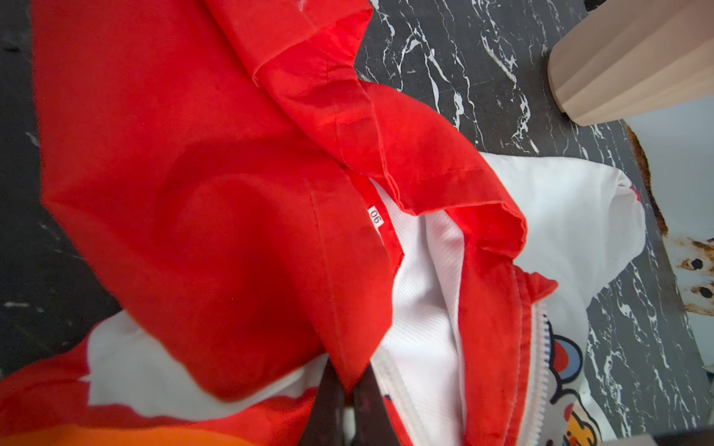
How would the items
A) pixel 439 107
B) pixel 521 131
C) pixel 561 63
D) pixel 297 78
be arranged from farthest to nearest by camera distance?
pixel 561 63 → pixel 521 131 → pixel 439 107 → pixel 297 78

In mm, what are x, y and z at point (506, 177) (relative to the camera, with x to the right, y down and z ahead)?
(137, -34, 220)

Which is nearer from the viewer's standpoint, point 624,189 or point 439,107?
point 439,107

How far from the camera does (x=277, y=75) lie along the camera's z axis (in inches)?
5.02

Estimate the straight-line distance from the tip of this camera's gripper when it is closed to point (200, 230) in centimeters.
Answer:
8.0

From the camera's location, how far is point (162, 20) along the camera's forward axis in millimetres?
120

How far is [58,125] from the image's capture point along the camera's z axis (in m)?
0.098

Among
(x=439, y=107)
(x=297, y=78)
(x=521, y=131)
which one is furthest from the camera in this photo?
(x=521, y=131)

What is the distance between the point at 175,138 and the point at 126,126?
18mm

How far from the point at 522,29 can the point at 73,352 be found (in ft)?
1.470

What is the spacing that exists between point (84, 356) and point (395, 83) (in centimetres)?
23.0

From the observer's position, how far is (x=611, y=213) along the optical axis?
0.274 metres

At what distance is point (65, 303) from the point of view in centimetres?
10.9

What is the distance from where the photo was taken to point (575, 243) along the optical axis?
0.241m

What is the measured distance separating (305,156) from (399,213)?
0.064 meters

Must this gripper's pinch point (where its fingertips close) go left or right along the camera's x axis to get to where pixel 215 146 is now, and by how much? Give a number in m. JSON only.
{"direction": "left", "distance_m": 0.066}

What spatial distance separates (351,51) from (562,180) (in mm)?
242

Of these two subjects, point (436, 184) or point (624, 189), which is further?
point (624, 189)

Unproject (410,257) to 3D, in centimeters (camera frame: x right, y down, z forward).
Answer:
(3.6, 2.2, 15.2)

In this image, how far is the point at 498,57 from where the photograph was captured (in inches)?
10.49

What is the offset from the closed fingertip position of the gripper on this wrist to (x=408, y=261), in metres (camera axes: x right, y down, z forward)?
(0.034, -0.026, 0.056)

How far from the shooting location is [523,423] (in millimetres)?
133

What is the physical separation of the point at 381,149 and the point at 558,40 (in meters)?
0.375

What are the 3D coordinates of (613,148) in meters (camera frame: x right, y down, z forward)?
(0.374, -0.094, 0.355)

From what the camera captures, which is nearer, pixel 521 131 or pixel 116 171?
pixel 116 171

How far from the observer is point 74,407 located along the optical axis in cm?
8.5

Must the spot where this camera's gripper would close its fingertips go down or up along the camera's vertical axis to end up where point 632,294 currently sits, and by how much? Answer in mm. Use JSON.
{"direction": "down", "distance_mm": 43}
